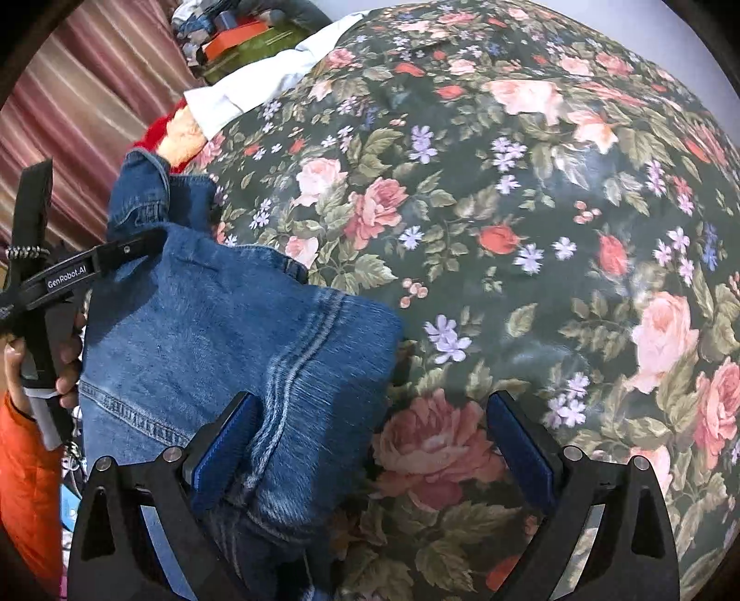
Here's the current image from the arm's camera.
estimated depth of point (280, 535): 3.1 inches
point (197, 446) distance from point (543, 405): 5.4 inches
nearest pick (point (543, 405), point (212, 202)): Point (543, 405)
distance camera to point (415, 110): 6.8 inches
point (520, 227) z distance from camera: 5.2 inches
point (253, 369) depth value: 4.5 inches
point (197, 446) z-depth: 2.8 inches
